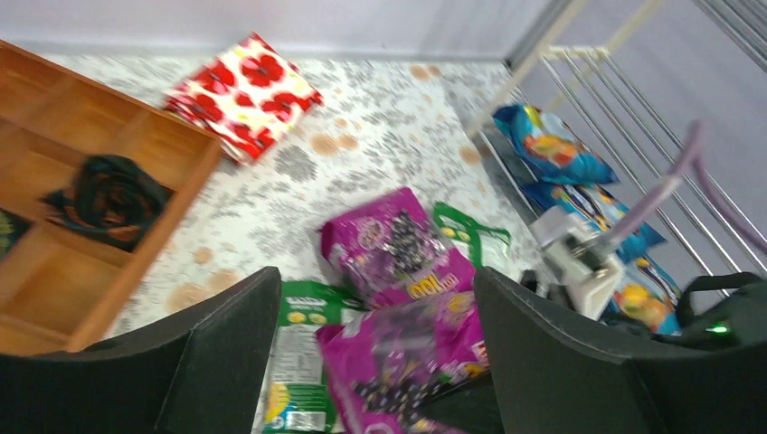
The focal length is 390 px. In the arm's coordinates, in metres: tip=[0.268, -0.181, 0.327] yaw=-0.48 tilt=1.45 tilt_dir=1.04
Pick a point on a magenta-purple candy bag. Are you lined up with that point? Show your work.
Magenta-purple candy bag: pixel (382, 248)
Where the gripper would land if lowered straight down: (278, 388)
Offset right in the image ≈ 0.095 m
Offset up in the image ≈ 0.156 m
Image right, in the arm's axes = (cos(yaw), sin(yaw)) = (cos(-0.48), sin(-0.48)) = (0.887, -0.462)
Image up, in the arm's axes = (-sin(yaw), cos(yaw)) = (0.462, 0.887)
Move = offset right × image right + offset up × image up = 0.095 × (0.887, -0.462) + 0.156 × (0.462, 0.887) = (0.156, 0.094) m
New position = tip + move = (0.268, -0.181) + (0.156, 0.094) = (0.424, -0.087) m
Length of the move = √(0.156² + 0.094²) = 0.182 m
Lined up (within 0.02 m)? 0.182 ≥ 0.02, so no
